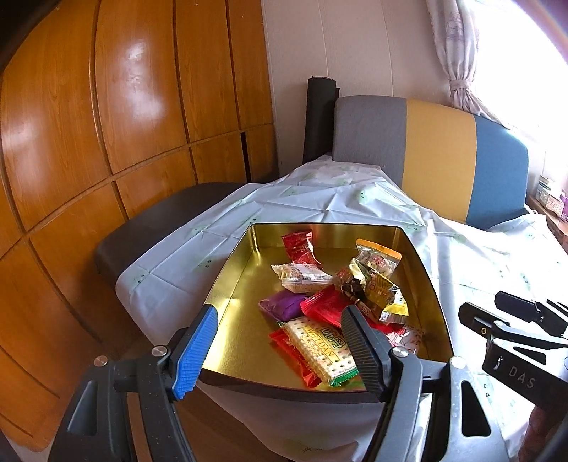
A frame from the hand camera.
red packet pixel: (327, 309)
gold tin tray (x, y): (234, 309)
purple packet position in the image: (284, 302)
